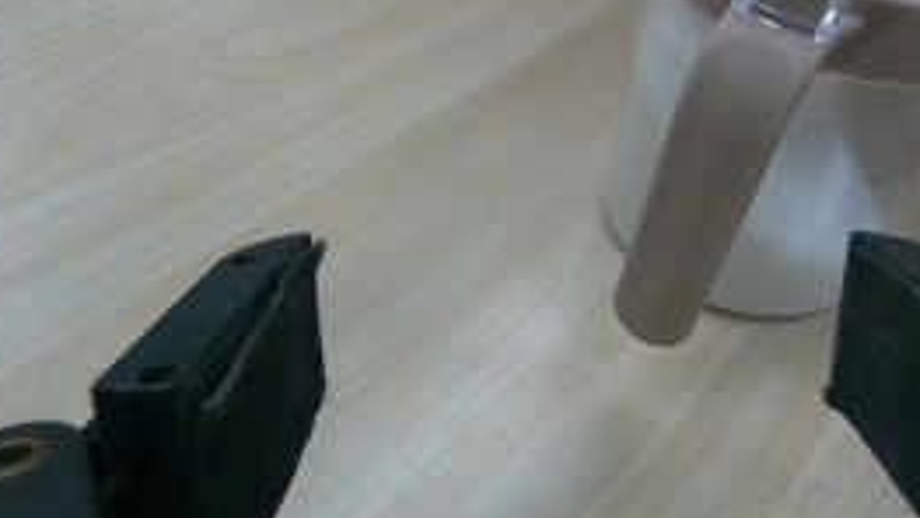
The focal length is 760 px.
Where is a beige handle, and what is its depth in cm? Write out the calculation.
Location: (753, 64)
Edge pixels: (663, 154), (751, 198)
Size in the image = √((751 - 663)² + (198 - 154)²) = 98 px
True size ≈ 1.7 cm
Depth = focal length · true size / size in the image = 760 · 1.7 / 98 = 13.2 cm
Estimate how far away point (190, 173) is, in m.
0.211
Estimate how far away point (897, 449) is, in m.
0.087
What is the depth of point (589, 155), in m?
0.234
